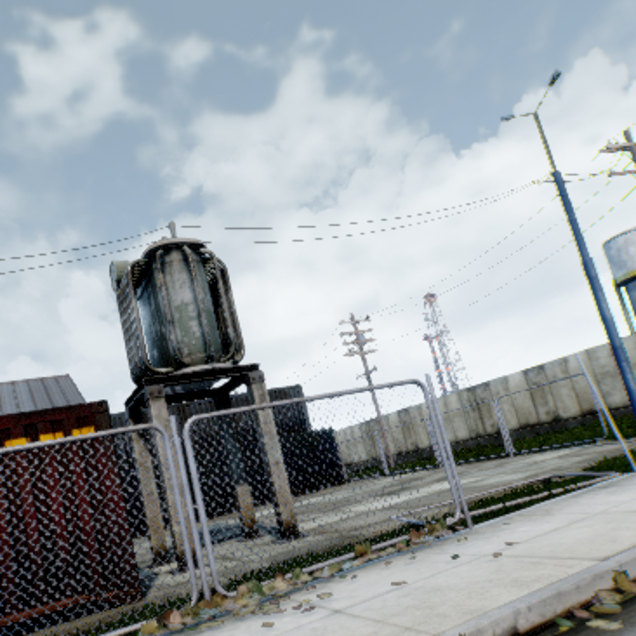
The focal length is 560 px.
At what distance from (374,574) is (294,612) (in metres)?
1.25

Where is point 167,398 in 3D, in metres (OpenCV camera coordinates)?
(-3.56, 1.95, 12.66)

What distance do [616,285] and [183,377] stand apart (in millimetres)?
41696

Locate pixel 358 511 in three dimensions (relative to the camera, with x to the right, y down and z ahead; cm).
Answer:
(94, 475, 1315)

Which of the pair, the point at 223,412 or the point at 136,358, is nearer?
the point at 223,412

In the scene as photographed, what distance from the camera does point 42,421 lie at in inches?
304

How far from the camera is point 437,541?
7.19 metres

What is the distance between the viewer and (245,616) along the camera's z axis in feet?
17.6

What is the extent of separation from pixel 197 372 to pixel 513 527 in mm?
6497

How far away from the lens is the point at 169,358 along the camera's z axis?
1141 cm

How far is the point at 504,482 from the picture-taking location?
12452 millimetres

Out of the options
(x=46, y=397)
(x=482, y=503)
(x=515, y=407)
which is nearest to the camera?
(x=482, y=503)

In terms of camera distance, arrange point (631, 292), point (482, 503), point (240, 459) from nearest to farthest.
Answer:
point (482, 503), point (240, 459), point (631, 292)

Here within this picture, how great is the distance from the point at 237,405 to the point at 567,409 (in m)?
16.6

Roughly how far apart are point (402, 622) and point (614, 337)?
13.6 metres

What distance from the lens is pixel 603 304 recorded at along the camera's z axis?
51.8 ft

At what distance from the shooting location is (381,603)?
4.79 meters

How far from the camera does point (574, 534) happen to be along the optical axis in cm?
591

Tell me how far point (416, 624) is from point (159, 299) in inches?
357

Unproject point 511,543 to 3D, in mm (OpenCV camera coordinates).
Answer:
(2013, 2397, 5798)

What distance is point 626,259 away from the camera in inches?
1688

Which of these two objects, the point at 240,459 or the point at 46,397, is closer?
the point at 240,459

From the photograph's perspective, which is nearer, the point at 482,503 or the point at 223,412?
the point at 223,412
